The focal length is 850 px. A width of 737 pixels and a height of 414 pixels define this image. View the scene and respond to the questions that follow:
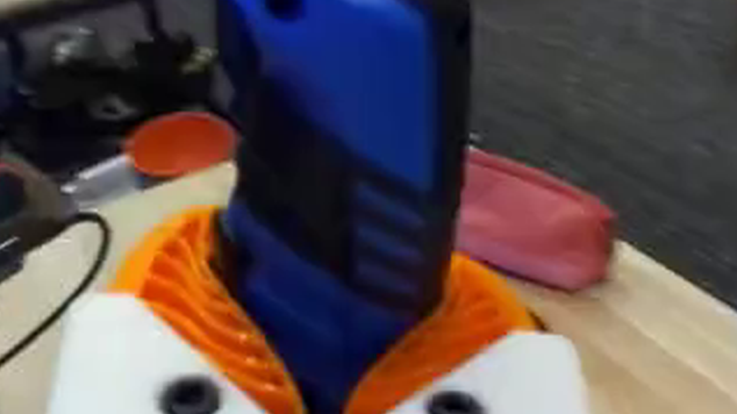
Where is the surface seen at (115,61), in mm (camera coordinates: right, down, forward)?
(-860, -493, 2803)

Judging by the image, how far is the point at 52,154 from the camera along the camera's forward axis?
2.647m

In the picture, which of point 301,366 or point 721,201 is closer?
point 301,366

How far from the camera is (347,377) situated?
0.151m

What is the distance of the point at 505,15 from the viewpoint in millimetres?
4000

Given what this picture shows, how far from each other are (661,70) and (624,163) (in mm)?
742

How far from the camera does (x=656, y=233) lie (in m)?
2.541

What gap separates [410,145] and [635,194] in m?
2.690

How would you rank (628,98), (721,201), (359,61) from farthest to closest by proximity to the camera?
(628,98) > (721,201) > (359,61)

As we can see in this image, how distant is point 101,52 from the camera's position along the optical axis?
2841 mm

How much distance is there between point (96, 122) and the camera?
269.6cm

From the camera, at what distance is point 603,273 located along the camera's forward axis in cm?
86.1

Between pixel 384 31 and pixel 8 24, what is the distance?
2231 millimetres

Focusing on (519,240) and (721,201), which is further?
(721,201)

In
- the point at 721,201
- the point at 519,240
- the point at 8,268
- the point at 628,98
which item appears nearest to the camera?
the point at 8,268

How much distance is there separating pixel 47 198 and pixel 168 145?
18.4 centimetres

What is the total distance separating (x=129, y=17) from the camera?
11.681 ft

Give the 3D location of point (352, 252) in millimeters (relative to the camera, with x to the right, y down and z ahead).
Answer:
(-3, 8, 149)

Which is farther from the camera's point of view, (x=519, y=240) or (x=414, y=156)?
(x=519, y=240)

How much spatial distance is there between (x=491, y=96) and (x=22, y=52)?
177.3 cm

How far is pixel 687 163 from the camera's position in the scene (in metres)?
2.853

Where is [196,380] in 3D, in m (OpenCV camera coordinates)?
(-0.026, 0.026, 0.125)

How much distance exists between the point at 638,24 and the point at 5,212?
3.268 meters
